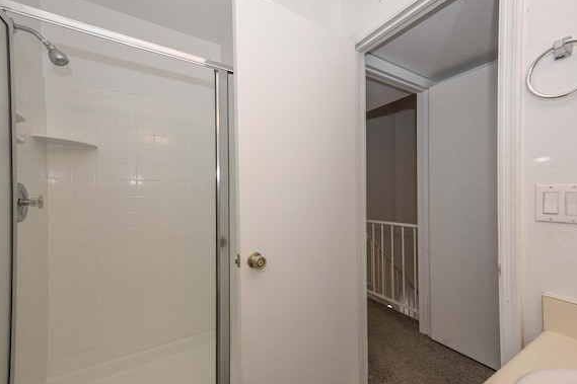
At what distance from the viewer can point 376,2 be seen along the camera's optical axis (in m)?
1.20

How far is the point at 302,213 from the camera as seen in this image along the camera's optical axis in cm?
109

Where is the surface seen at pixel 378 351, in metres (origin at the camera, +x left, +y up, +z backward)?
(-0.69, -1.21, -1.76)

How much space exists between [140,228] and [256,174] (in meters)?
1.21

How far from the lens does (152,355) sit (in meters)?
1.66

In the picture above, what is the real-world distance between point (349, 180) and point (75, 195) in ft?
5.41

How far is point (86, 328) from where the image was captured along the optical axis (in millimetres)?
1528

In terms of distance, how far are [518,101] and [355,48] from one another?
0.86 m

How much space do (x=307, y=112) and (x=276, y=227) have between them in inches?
21.3

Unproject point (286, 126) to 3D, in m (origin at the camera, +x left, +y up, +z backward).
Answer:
(0.00, 0.28, -1.04)

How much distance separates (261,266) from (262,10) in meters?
1.02

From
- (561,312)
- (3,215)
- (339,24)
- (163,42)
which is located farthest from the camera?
(163,42)

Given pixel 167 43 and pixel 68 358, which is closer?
pixel 68 358

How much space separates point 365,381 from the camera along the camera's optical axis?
1.38 metres

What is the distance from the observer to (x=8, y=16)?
3.46 ft

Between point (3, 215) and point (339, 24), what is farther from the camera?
point (339, 24)

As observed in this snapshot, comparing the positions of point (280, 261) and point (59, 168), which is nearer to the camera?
point (280, 261)

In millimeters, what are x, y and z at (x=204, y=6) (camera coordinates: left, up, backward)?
(513, 1143, -1520)

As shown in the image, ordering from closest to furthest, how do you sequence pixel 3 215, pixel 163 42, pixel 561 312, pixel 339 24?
pixel 561 312, pixel 3 215, pixel 339 24, pixel 163 42

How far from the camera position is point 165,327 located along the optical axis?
1.73 metres

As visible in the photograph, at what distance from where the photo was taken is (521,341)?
72cm

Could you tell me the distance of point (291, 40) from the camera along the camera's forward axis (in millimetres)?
1062

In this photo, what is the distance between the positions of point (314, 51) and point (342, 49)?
21cm
